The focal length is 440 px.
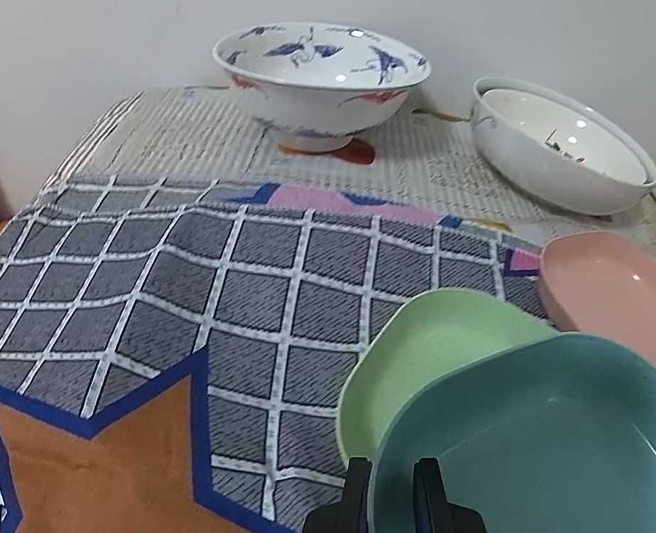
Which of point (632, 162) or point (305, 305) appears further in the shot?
point (632, 162)

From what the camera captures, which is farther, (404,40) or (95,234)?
(404,40)

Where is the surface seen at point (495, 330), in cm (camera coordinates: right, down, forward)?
(9.2, 3.3, 22.8)

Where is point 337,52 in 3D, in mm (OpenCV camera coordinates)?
(2, -222, 414)

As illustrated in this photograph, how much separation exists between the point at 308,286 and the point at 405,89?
17.4 centimetres

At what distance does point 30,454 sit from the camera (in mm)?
150

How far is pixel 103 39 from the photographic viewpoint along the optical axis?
0.416m

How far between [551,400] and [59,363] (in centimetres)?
22.1

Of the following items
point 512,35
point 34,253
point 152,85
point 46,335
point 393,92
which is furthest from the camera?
point 152,85

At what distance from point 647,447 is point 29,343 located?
30.2cm

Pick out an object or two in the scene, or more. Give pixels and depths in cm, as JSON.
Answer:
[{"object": "pink plate", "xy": [627, 301], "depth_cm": 28.1}, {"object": "orange star", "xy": [114, 472], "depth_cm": 15.3}, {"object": "blue-bird patterned porcelain bowl", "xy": [320, 73], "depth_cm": 42.1}, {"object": "bench", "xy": [114, 293], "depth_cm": 22.3}]

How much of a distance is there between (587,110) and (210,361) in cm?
46.5

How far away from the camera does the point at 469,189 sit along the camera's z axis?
1.177 ft

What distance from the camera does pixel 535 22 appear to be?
38.8cm

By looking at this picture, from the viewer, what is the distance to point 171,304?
22.2 cm

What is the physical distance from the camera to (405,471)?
12.2 cm

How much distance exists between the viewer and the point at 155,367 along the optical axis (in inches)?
7.66

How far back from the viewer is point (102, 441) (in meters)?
0.159
